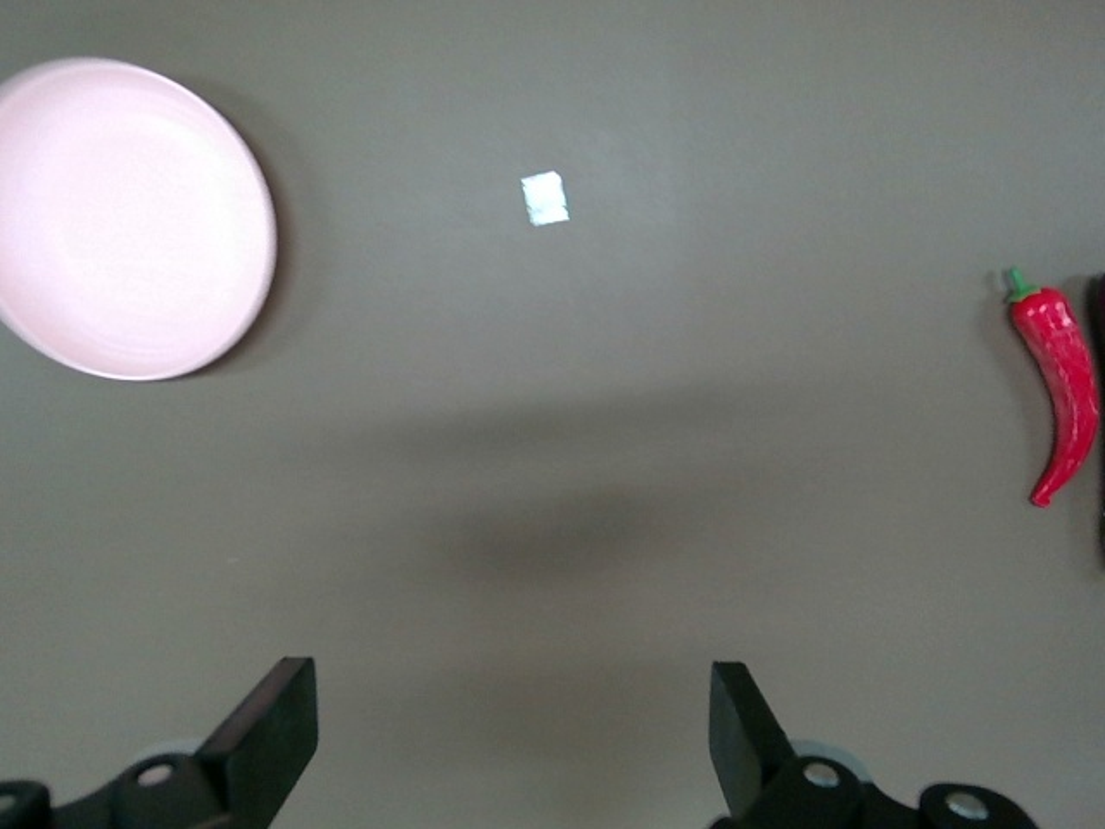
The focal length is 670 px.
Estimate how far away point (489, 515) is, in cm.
49.4
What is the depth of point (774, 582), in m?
0.50
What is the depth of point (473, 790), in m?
0.54
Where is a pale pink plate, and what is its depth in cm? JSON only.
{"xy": [130, 216], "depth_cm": 44.6}
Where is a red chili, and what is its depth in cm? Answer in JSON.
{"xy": [1060, 389], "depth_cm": 45.8}
